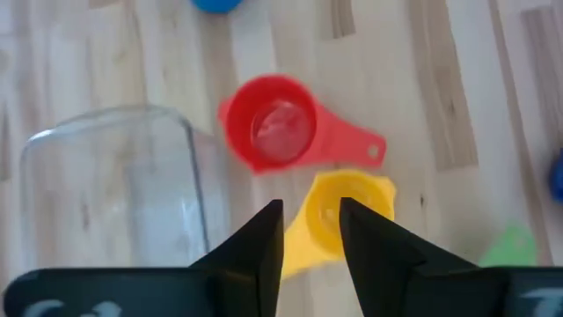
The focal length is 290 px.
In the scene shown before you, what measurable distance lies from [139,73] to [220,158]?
0.470ft

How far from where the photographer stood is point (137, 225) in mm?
324

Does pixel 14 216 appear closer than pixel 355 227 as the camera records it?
No

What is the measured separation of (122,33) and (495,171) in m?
0.430

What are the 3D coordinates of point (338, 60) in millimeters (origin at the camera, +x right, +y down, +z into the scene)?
(55, -103, 292)

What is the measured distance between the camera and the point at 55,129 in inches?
13.72

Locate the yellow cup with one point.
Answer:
(339,220)

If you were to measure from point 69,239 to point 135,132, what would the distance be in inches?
6.03

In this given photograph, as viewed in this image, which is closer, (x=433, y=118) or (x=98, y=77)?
(x=433, y=118)

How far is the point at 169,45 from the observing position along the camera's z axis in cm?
32.7

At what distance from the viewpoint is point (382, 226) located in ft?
0.257

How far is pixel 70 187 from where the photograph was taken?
341mm

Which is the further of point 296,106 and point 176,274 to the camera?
point 296,106

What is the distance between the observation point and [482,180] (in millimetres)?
263

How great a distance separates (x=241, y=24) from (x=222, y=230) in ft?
0.740

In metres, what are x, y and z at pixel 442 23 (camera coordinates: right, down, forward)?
(0.155, -0.134, 0.275)

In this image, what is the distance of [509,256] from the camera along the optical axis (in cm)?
23.0

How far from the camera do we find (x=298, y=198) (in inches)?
11.52
